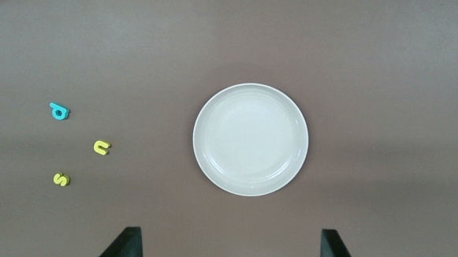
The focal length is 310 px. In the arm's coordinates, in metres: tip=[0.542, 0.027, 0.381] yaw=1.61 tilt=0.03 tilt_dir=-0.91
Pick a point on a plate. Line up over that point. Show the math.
Plate: at (251, 132)
Where the gripper would land: (251, 129)
Gap right in the picture ≈ -0.001 m
Gap up in the picture ≈ -0.004 m
Picture right, in the arm's axes = (cos(yaw), sin(yaw)) = (cos(1.61), sin(1.61)) = (-0.039, 0.999)
Picture up, in the arm's axes = (-sin(yaw), cos(yaw)) = (-0.999, -0.039)
Move = gap right · picture right + gap up · picture up = -0.001 · (-0.039, 0.999) + (-0.004) · (-0.999, -0.039) = (0.004, -0.001) m
Goal = tip + move = (0.542, 0.027) + (0.004, -0.001) = (0.546, 0.026) m
Length of the move = √(0.004² + (-0.001)²) = 0.004 m
Lined up before moving (within 0.02 m)? 0.004 < 0.02, so yes
